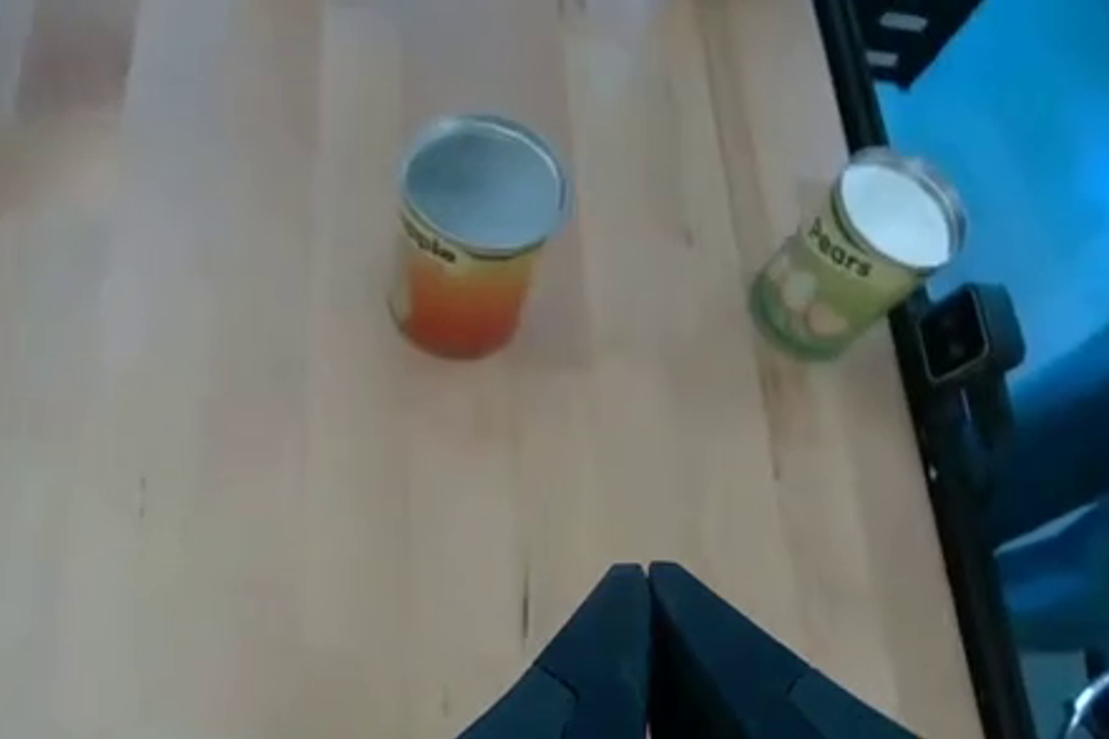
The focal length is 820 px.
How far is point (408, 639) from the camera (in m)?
0.356
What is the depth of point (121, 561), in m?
0.338
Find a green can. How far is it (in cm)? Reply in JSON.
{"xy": [883, 235], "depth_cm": 37.2}
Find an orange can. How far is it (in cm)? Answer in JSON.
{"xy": [481, 174], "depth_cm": 33.2}
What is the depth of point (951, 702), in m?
0.409
